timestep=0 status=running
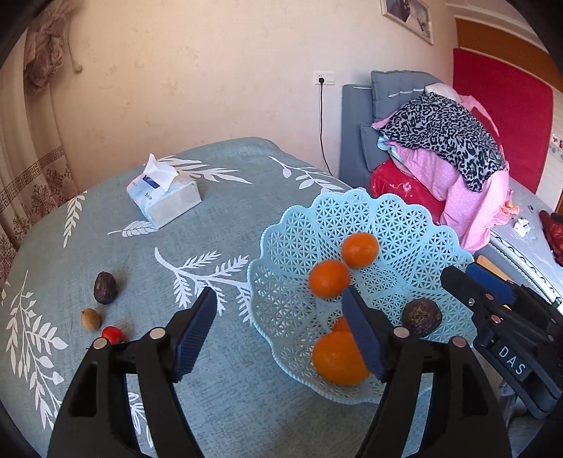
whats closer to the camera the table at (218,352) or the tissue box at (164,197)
table
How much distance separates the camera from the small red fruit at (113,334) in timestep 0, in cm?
15.1
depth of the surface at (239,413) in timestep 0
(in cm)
12.6
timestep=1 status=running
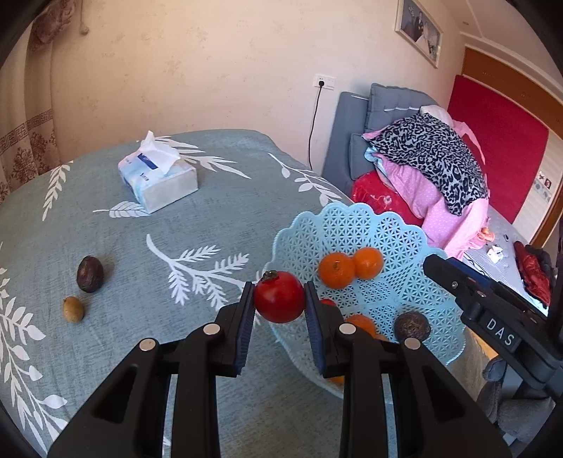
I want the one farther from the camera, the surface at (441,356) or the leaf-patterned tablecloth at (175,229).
leaf-patterned tablecloth at (175,229)
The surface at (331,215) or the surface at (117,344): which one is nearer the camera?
surface at (117,344)
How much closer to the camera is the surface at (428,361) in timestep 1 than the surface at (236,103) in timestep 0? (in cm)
93.5
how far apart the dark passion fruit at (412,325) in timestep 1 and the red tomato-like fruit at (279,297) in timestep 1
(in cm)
15.5
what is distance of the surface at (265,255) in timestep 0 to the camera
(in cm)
19.6
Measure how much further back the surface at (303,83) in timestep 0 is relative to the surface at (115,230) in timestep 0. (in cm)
79.9
